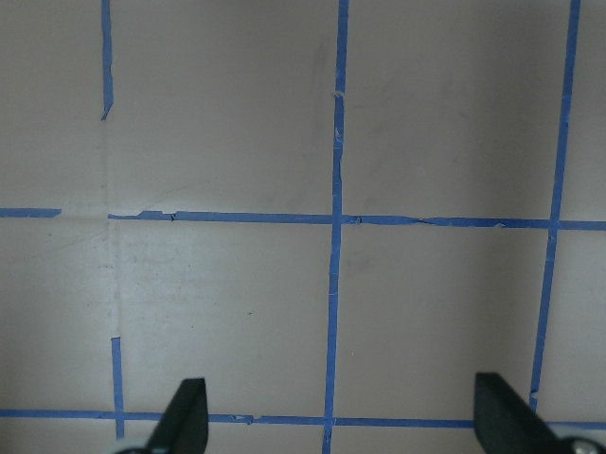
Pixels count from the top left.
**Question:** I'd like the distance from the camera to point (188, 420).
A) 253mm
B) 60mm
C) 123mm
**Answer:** C) 123mm

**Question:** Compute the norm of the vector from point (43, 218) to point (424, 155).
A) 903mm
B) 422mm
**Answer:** B) 422mm

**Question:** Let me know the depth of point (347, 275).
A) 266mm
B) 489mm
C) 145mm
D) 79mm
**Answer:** B) 489mm

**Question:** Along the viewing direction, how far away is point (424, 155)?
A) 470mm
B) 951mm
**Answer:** A) 470mm

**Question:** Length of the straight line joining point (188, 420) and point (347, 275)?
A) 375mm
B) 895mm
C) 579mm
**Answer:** A) 375mm

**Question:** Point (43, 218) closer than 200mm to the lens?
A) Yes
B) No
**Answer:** B) No

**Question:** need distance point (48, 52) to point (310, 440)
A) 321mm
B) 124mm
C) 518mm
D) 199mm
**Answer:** C) 518mm

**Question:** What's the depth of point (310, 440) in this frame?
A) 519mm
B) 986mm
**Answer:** A) 519mm

